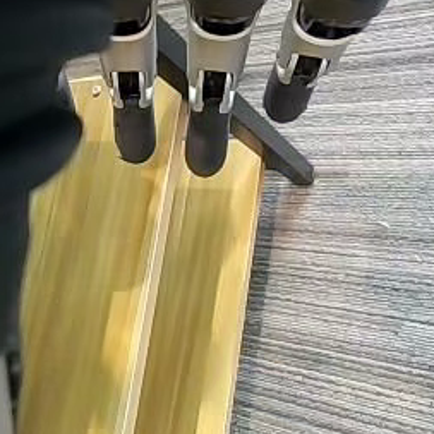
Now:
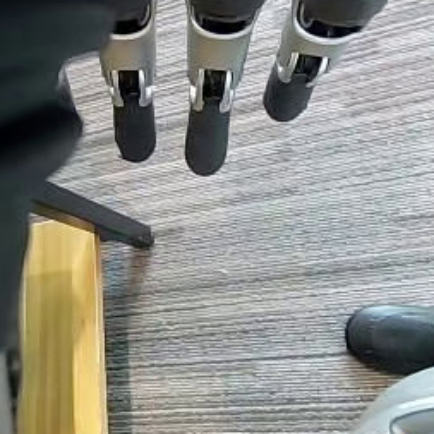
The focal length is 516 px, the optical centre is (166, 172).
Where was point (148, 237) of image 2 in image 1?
[310, 176]
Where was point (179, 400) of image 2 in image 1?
[310, 339]
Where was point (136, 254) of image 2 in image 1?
[292, 191]
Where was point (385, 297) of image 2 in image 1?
out of view
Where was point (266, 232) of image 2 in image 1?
out of view
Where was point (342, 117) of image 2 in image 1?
out of view
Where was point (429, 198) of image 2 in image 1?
out of view
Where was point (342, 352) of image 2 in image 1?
out of view
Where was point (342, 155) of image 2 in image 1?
out of view
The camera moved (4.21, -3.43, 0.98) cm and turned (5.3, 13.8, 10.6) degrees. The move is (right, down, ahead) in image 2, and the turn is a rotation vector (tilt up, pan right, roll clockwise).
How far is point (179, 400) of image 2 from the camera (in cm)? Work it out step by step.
In image 1: (310, 339)
Lens distortion: small
Without the rotation = (310, 339) rotated by (-5.3, -13.8, -10.6) degrees = (217, 367)
Shift in x = 217 - 179 = 38 px
Pixels from centre = 217 - 166 = 51 px
Depth = (focal length × move right - pixels from centre × move ahead) / shift = (516 × 4.21 - 51 × 0.98) / 38 = (2172.36 - 49.98) / 38 = 2122.38 / 38 = 55.9 cm
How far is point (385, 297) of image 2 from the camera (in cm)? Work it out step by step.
In image 1: out of view, so can't triangulate
Depth ≈ 50.8 cm
